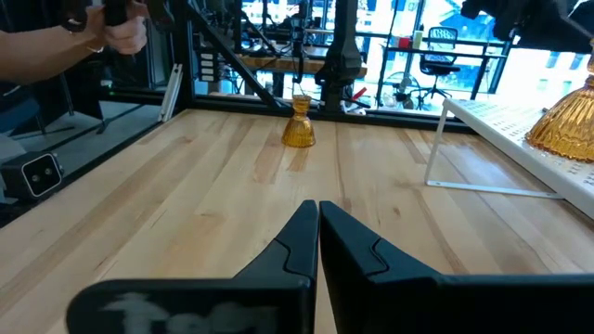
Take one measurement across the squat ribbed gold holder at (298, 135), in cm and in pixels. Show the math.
Physical span ≈ 9.7 cm
Opposite edges: (298, 96), (298, 147)
Span in the image = 147 − 96 = 51 px
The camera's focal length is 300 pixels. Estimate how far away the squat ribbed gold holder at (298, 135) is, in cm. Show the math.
Depth = focal length × physical span / span in the image = 300 × 9.7 / 51 = 57.1 cm
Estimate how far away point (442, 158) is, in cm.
58.0
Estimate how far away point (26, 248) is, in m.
0.303
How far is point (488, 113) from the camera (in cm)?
36.4
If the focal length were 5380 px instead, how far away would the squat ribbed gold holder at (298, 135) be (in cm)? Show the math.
Depth = focal length × physical span / span in the image = 5380 × 9.7 / 51 = 1023.3 cm
